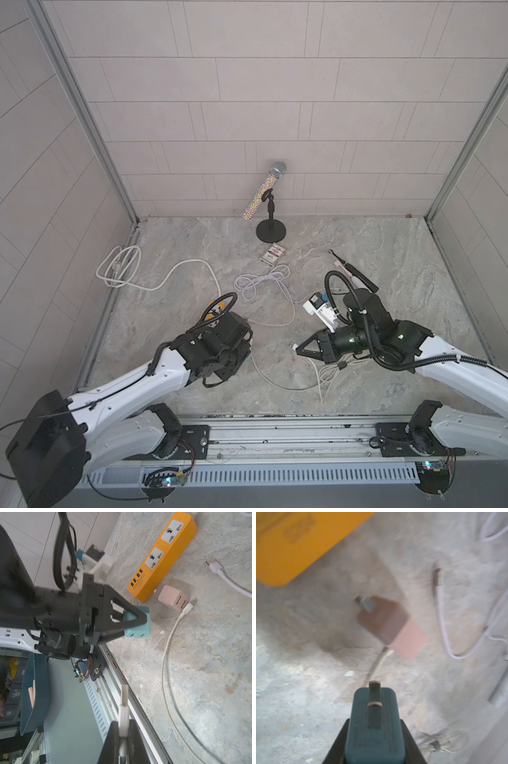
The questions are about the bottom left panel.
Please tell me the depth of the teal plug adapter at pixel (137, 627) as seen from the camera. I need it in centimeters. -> Approx. 23.1 cm
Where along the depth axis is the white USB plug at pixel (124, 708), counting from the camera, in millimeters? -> Approx. 95 mm
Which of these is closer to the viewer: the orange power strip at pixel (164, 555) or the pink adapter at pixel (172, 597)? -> The pink adapter
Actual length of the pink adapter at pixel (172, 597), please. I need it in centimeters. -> Approx. 5.0 cm
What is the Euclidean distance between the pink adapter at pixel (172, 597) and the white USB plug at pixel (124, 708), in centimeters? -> Approx. 19.5 cm
